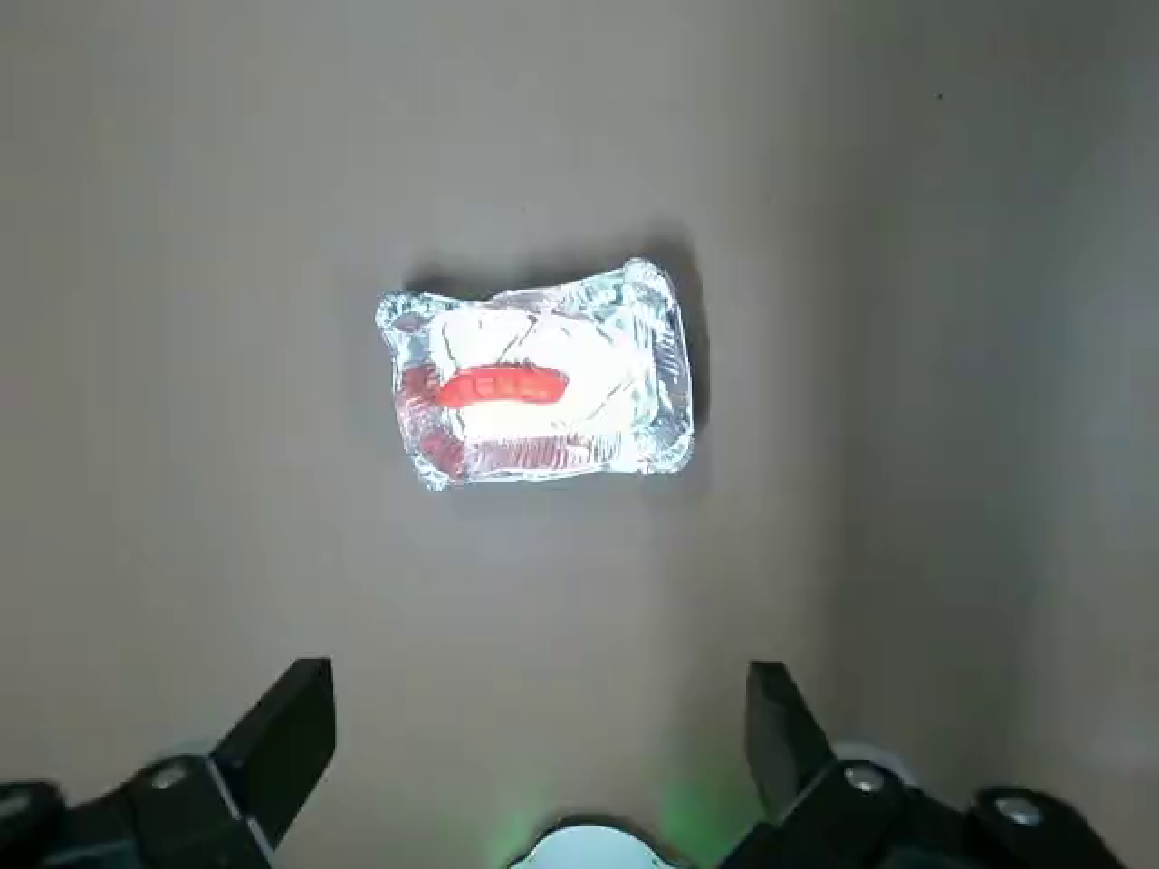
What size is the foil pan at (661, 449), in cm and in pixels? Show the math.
Real span ≈ 22.5 cm
Edges: (395, 401), (688, 361)
Span in the image = √((688 - 395)² + (401 - 361)²) = 296 px
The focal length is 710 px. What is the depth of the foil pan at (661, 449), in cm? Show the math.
Depth = focal length × real span / span in the image = 710 × 22.5 / 296 = 54.0 cm
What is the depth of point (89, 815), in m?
0.097
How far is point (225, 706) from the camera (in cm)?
70.3
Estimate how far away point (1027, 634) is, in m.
0.590
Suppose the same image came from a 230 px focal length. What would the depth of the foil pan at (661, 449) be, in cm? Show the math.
Depth = focal length × real span / span in the image = 230 × 22.5 / 296 = 17.5 cm
